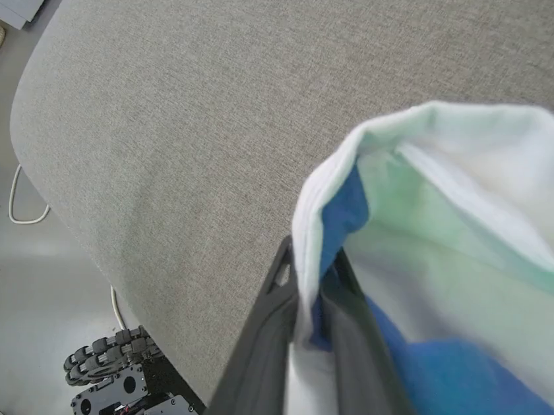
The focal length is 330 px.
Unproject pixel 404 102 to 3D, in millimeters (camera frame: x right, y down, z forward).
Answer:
(70, -58, 173)

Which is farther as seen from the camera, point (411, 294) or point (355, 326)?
point (411, 294)

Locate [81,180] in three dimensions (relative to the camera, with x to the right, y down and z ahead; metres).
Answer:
(-0.184, -0.026, 0.325)

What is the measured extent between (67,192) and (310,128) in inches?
10.49

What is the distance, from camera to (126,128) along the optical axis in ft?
0.948

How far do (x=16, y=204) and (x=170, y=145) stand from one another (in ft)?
4.047

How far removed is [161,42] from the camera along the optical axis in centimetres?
28.4

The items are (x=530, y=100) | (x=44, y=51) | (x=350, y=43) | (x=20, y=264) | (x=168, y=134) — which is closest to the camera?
(x=530, y=100)

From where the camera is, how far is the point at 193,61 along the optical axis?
25.9 cm

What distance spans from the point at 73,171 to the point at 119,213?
0.089 metres

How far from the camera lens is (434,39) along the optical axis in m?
0.173

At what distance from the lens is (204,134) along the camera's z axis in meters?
0.239

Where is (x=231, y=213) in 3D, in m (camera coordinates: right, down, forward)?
(-0.030, 0.003, 0.219)

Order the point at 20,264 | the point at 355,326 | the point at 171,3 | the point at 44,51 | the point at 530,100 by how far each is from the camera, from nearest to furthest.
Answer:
the point at 355,326 < the point at 530,100 < the point at 171,3 < the point at 44,51 < the point at 20,264

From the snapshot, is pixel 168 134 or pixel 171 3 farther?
pixel 171 3

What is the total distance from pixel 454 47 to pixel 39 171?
41.1 cm

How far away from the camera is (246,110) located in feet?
0.731

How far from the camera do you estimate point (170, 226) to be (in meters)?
0.250

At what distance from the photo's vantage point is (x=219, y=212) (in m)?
0.224

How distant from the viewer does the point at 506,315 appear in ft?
0.453

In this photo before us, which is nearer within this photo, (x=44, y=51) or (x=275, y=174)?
(x=275, y=174)

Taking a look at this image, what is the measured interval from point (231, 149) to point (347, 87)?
8.6cm

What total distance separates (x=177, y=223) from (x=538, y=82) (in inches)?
9.27
